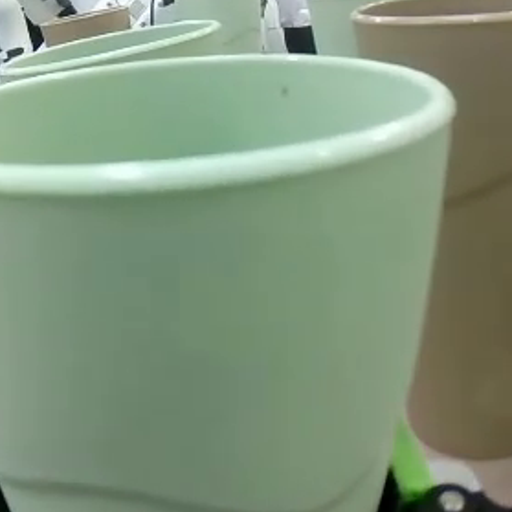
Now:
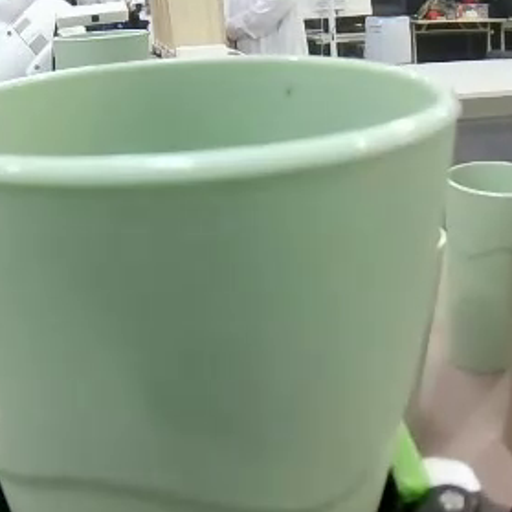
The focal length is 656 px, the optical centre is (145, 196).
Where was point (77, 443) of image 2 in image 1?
on the gripper
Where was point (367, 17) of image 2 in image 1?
out of view
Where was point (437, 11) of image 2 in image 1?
out of view
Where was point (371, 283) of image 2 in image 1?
on the gripper
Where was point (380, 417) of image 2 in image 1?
on the gripper
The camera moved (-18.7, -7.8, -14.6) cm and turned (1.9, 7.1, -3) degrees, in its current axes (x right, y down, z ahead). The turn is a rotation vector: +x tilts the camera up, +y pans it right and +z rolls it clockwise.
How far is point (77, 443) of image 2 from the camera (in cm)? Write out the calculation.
In image 1: it moves with the camera, so can't triangulate
Estimated depth ≈ 7.4 cm
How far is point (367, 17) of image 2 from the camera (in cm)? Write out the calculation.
In image 1: out of view, so can't triangulate
Estimated depth ≈ 520.9 cm
